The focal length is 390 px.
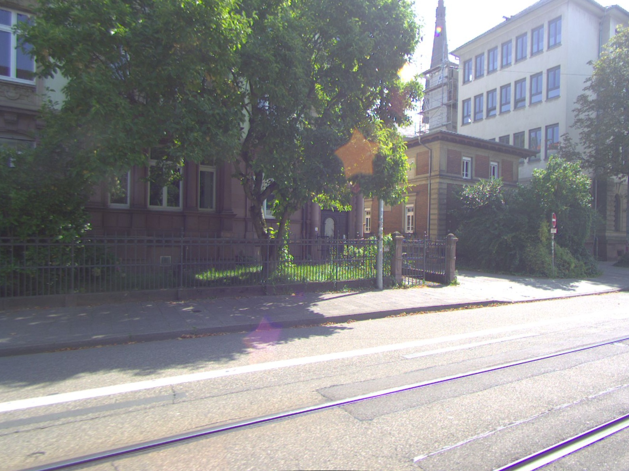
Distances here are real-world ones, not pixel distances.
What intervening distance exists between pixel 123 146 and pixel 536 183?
55.9 ft

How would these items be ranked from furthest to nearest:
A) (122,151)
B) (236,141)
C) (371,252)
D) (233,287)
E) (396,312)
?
(371,252), (233,287), (396,312), (236,141), (122,151)

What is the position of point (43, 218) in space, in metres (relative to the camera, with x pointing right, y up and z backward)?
(-5.54, 0.33, -8.13)

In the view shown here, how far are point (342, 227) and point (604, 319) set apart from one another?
11.9 m

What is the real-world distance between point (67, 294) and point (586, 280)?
686 inches

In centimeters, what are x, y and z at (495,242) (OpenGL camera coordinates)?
(891, -33, -1873)

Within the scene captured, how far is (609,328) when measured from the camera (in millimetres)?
6812

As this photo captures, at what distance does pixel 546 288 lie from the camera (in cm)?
1303

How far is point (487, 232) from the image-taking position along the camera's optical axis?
1914cm

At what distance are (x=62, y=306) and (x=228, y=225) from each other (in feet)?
20.7

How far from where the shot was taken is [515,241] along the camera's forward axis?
1831cm

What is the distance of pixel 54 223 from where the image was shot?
7972 millimetres

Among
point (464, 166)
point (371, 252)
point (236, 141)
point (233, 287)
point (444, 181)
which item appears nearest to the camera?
point (236, 141)

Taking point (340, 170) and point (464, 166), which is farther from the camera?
point (464, 166)

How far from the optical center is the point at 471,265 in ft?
65.0

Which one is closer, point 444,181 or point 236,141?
point 236,141

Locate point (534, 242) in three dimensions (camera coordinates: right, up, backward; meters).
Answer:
(10.30, -0.30, -17.78)

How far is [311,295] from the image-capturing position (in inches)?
397

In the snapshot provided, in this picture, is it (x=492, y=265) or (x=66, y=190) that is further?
(x=492, y=265)

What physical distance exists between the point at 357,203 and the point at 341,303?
32.1 feet

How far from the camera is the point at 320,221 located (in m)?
17.9

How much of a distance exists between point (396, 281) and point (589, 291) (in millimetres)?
7133

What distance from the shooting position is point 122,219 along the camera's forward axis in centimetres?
1239
